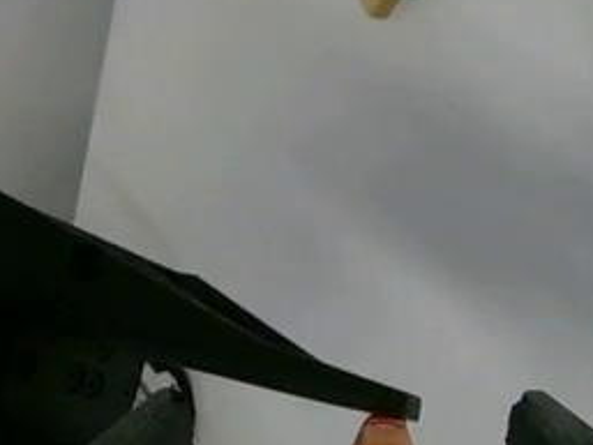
**Question:** Estimate depth: the point at (587, 97).
A) 0.378 m B) 0.177 m C) 0.259 m D) 0.121 m
**Answer:** A

**Question:** How far apart are the point at (398, 259) and the point at (236, 441) in real space, point to point?
A) 0.456 m B) 0.312 m C) 0.213 m
**Answer:** C

**Question:** What's the distance to the point at (398, 259) from the camera position?
A) 0.477 m B) 0.246 m
**Answer:** A

**Question:** the point at (548, 386) or the point at (236, 441) nearer to camera
A) the point at (548, 386) B) the point at (236, 441)
**Answer:** A

**Question:** Depth of the point at (481, 155) from the viewer?
A) 0.428 m B) 0.840 m C) 0.218 m D) 1.648 m
**Answer:** A

**Question:** The point at (234, 21): less than 0.3 m from camera?
A) Yes B) No
**Answer:** B

**Question:** If you stretched a string from the point at (548, 386) straight to the point at (587, 97), how long would it be?
A) 0.194 m B) 0.084 m C) 0.128 m
**Answer:** C

**Question:** Report the point-to-point distance between the point at (481, 155) and the point at (234, 21).
A) 0.130 m B) 0.237 m
**Answer:** B

